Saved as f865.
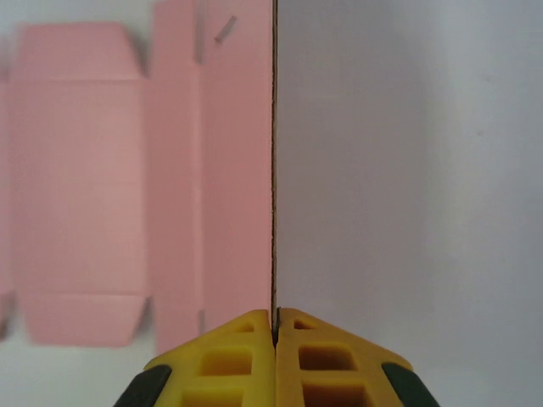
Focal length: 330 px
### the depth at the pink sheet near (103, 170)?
The depth of the pink sheet near (103, 170) is 7.3 in.

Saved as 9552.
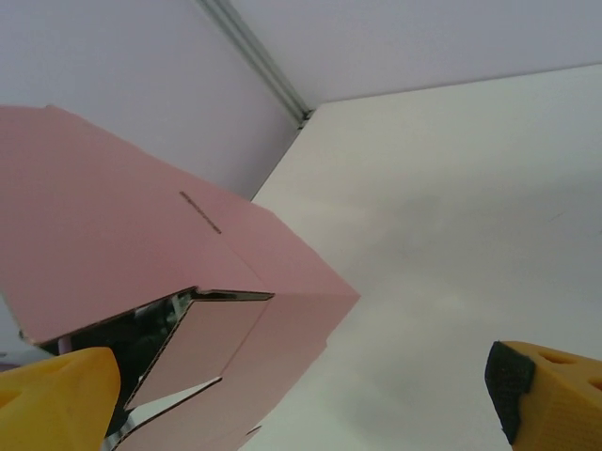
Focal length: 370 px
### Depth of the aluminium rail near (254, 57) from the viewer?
As far as I can tell, the aluminium rail near (254, 57) is 30.6 in from the camera.

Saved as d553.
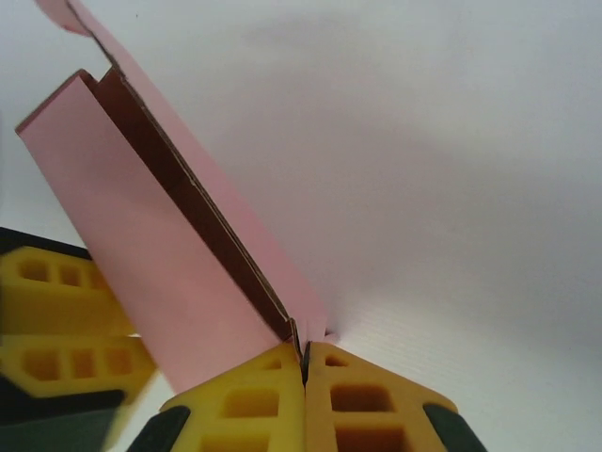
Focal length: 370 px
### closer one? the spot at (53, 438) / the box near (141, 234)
Measured from the camera, the closer of the spot at (53, 438) and the box near (141, 234) is the spot at (53, 438).

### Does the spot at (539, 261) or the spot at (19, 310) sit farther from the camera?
Between the spot at (539, 261) and the spot at (19, 310), the more distant from the lens is the spot at (539, 261).

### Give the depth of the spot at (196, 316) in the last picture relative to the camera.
The distance between the lens and the spot at (196, 316) in the last picture is 4.5 in.

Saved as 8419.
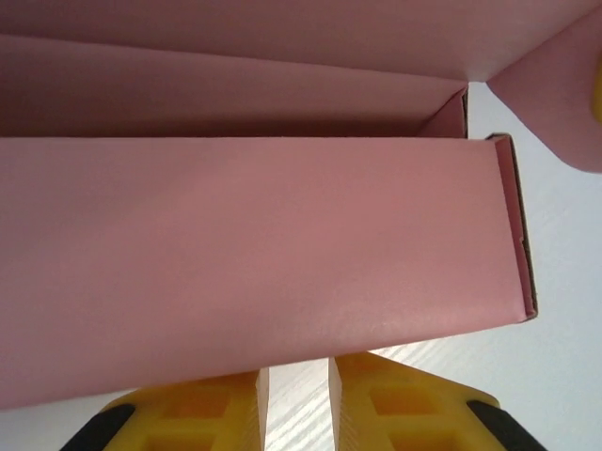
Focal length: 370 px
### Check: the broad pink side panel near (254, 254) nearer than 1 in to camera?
no

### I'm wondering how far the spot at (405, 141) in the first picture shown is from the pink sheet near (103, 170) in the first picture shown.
The straight-line distance between the pink sheet near (103, 170) in the first picture shown and the spot at (405, 141) in the first picture shown is 7.9 in.

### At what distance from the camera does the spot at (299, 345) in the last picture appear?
The z-distance from the camera to the spot at (299, 345) in the last picture is 2.4 in.

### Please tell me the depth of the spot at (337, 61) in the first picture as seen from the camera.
The distance between the camera and the spot at (337, 61) in the first picture comes out to 9.1 in.

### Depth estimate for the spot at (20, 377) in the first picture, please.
The image puts the spot at (20, 377) in the first picture at a depth of 9.0 in.

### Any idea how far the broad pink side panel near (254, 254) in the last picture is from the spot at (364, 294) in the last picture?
In the real scene, the broad pink side panel near (254, 254) in the last picture and the spot at (364, 294) in the last picture are separated by 0.8 in, point to point.

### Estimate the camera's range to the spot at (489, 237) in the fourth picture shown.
Measured from the camera, the spot at (489, 237) in the fourth picture shown is 2.9 in away.

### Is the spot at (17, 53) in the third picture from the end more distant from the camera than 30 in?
no

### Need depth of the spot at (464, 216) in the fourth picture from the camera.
The distance between the camera and the spot at (464, 216) in the fourth picture comes out to 2.9 in.

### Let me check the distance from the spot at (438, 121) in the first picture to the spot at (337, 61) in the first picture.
The estimated distance from the spot at (337, 61) in the first picture to the spot at (438, 121) in the first picture is 3.3 in.

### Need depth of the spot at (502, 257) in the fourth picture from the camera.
The spot at (502, 257) in the fourth picture has a depth from the camera of 2.9 in.

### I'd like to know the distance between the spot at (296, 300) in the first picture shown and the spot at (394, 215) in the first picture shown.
Going straight from the spot at (296, 300) in the first picture shown to the spot at (394, 215) in the first picture shown covers 3.7 in.

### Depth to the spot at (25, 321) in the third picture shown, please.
From where the picture was taken, the spot at (25, 321) in the third picture shown is about 4.2 in away.

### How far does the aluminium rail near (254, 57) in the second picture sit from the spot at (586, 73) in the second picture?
Straight-line distance, the spot at (586, 73) in the second picture to the aluminium rail near (254, 57) in the second picture: 23.0 in.

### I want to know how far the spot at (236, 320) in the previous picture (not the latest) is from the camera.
The depth of the spot at (236, 320) in the previous picture (not the latest) is 4.4 in.

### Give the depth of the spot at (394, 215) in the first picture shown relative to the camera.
The camera sees the spot at (394, 215) in the first picture shown at a depth of 9.5 in.

